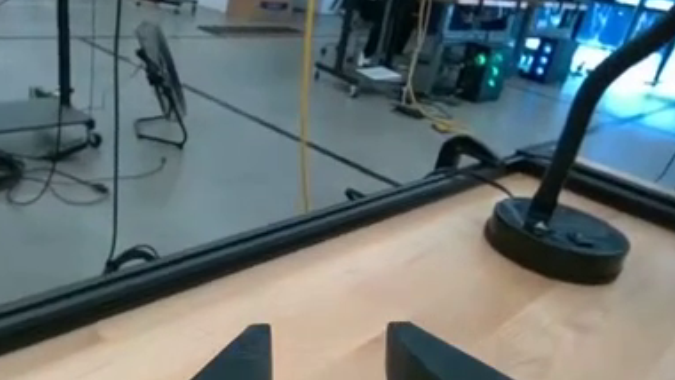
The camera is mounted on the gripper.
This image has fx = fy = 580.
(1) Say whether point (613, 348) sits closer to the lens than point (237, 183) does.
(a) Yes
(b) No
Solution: a
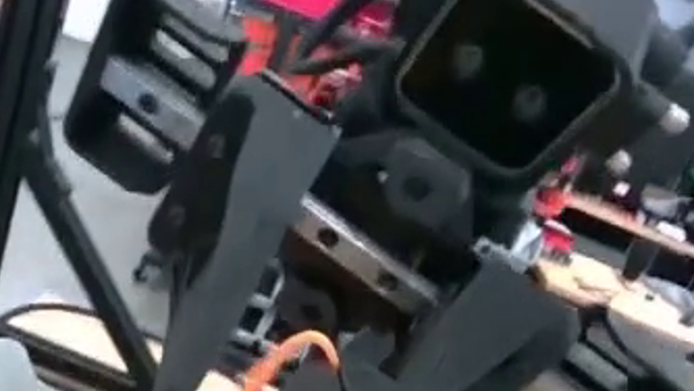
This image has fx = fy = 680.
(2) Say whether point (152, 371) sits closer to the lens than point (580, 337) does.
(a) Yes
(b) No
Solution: b
